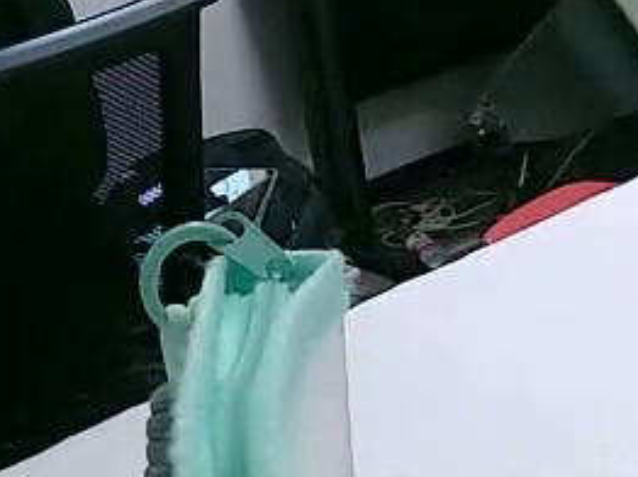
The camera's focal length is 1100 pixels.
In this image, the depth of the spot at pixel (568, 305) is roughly 0.551 m.
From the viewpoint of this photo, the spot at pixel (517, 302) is 0.564 m away.
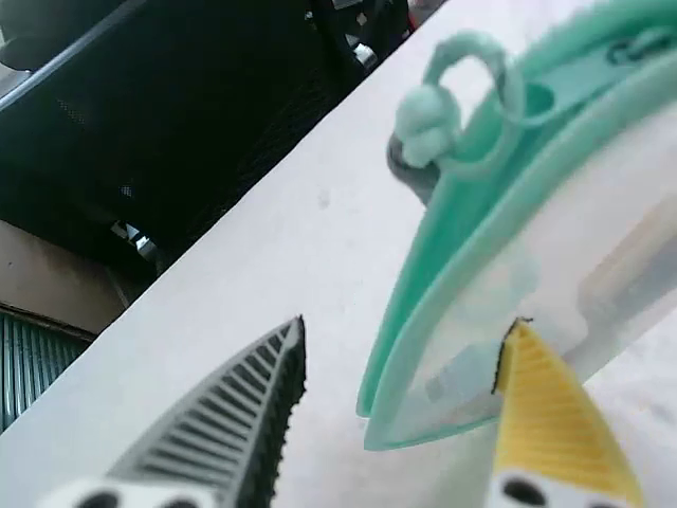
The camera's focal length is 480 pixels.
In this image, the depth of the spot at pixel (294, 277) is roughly 0.428 m.
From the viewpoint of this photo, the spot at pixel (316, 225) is 0.451 m away.
